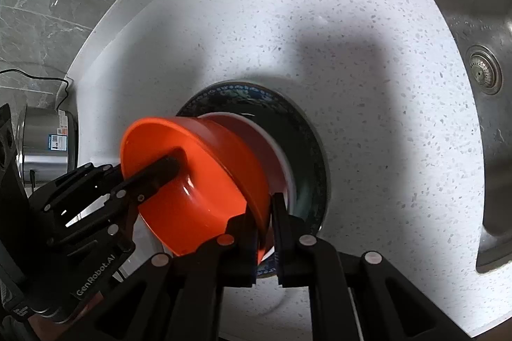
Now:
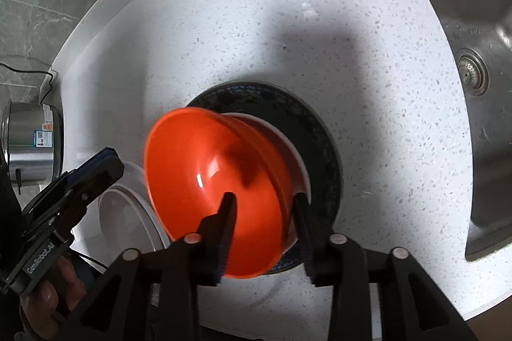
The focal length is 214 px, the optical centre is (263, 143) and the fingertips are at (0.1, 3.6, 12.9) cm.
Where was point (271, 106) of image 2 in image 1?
[260, 105]
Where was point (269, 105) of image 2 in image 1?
[259, 104]
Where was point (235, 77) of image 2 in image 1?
[228, 79]
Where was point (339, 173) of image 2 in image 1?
[326, 173]
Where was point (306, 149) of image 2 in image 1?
[294, 149]
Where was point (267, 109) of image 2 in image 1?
[258, 109]
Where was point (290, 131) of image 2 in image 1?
[277, 130]
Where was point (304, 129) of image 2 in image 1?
[293, 127]
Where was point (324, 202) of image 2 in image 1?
[312, 205]
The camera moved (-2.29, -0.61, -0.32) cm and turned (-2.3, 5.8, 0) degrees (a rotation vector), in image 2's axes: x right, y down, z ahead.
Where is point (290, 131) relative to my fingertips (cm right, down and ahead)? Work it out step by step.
Match in image 1: (277, 130)
Lens distortion: small
With the camera's turn undone = (277, 130) rotated by (2.3, -5.8, 0) degrees = (255, 121)
Parallax in x = 255 - 290 = -35 px
Pixels from centre = 255 - 263 = -8 px
Depth = (focal length · move right - pixels from centre · move ahead) / parallax = (214 · (-2.29) - (-8) · (-0.32)) / (-35) = (-490.06 - 2.56) / (-35) = -492.62 / (-35) = 14.1 cm
Right of the camera = (x - centre x) · depth / focal length = (290 - 263) · 14.1 / 214 = 1.8 cm
Down from the camera = (y - centre y) · depth / focal length = (131 - 143) · 14.1 / 214 = -0.8 cm
From the fingertips = (right, down, depth) - fingertips = (1.8, -0.8, 14.1) - (0.1, 3.6, 12.9) = (1.7, -4.4, 1.2) cm
Between the fingers? no
